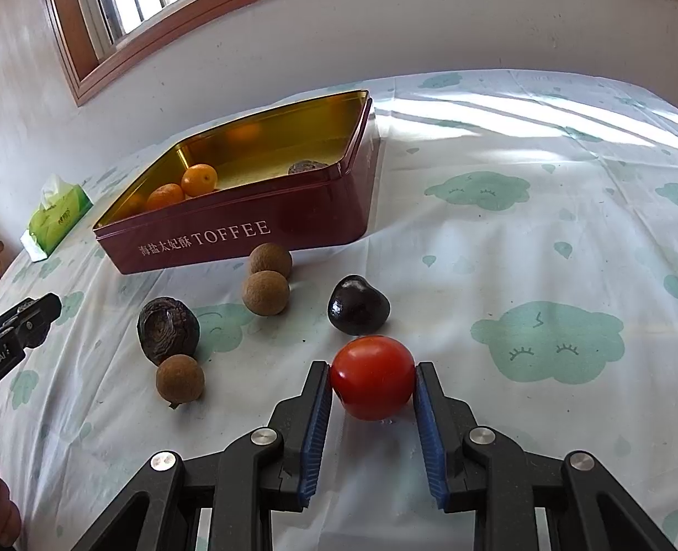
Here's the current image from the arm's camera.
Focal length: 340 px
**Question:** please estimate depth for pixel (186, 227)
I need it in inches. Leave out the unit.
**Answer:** 8.5

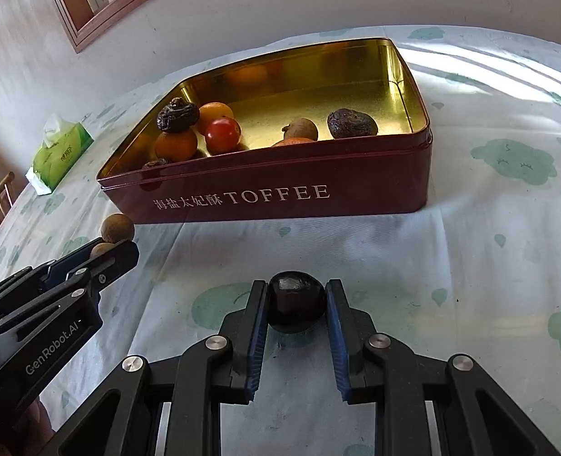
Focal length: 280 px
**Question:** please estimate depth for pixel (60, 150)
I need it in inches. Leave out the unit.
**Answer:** 14.4

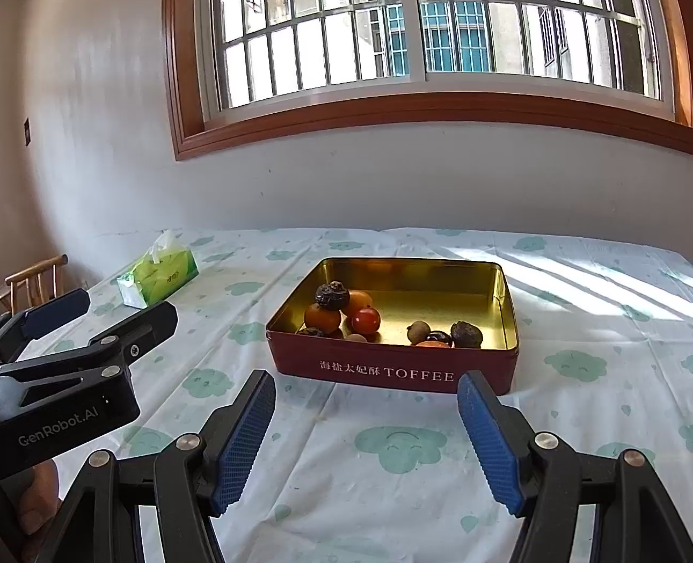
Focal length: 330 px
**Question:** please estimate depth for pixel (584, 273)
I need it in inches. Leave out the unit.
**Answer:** 16.6

